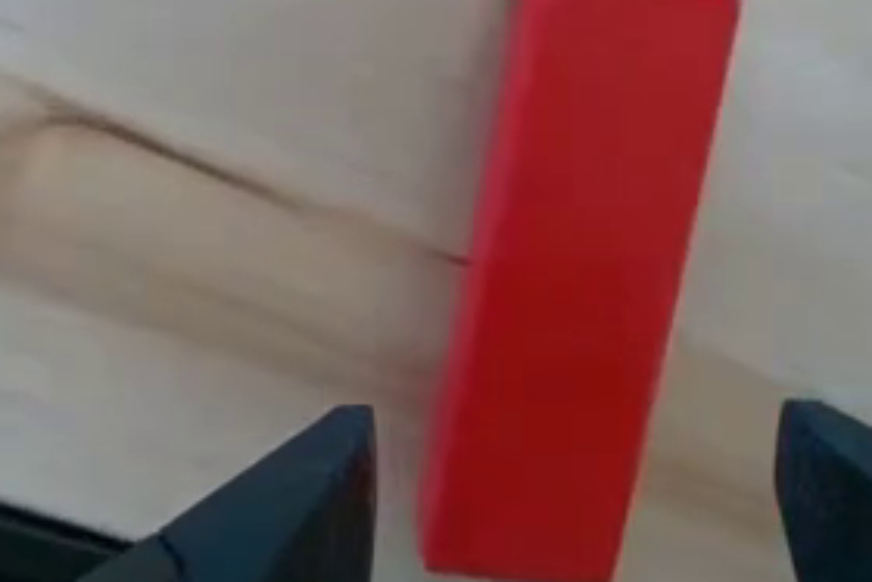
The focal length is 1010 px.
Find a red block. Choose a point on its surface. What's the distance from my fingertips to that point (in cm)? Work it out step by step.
Where the fingertips would meet: pixel (592, 442), depth ≈ 10.9 cm
Red block: pixel (621, 32), depth ≈ 12.3 cm
Forward = object depth - fingertip depth = 12.3 - 10.9 = 1.4 cm
Right of the fingertips ≈ 0.5 cm
Down from the fingertips ≈ -4.7 cm
Straight-line distance = √(forward² + right² + down²) = √(1.4² + 0.5² + (-4.7)²) = 4.9 cm
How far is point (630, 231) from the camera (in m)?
0.126
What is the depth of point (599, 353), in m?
0.129
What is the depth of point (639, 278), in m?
0.128
